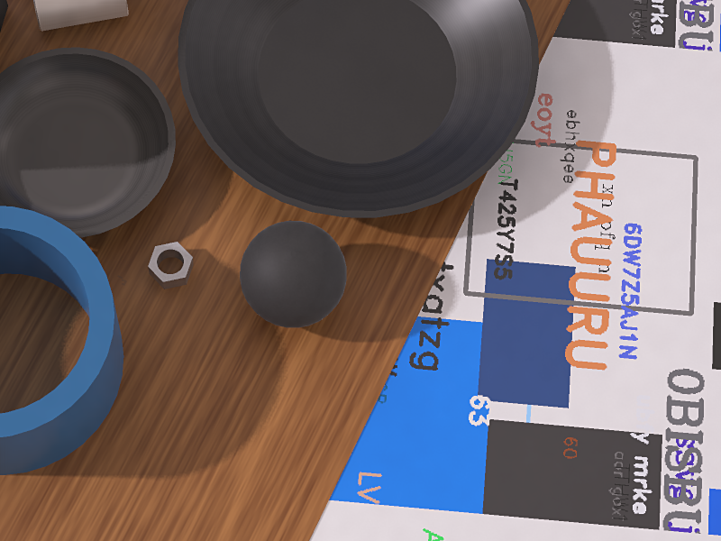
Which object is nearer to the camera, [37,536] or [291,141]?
[37,536]

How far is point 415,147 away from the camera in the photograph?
886 millimetres

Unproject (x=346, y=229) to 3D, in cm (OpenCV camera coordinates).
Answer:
(-0.6, -1.7, 87.6)

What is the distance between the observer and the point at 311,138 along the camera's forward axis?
887mm

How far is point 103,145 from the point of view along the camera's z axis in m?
0.882

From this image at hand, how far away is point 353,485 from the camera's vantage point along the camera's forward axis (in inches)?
32.92

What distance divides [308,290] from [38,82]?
0.511 feet

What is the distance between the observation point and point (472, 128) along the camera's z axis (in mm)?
882

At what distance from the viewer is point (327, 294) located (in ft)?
2.726

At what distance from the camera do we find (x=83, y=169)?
2.881 feet

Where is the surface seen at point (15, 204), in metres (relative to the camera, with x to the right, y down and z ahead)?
(-0.141, -0.027, 0.867)

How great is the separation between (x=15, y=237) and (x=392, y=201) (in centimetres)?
15.2

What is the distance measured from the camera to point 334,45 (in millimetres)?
903

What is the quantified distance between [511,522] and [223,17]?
0.245m

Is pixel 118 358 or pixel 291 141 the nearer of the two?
pixel 118 358

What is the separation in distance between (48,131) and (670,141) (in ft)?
0.859
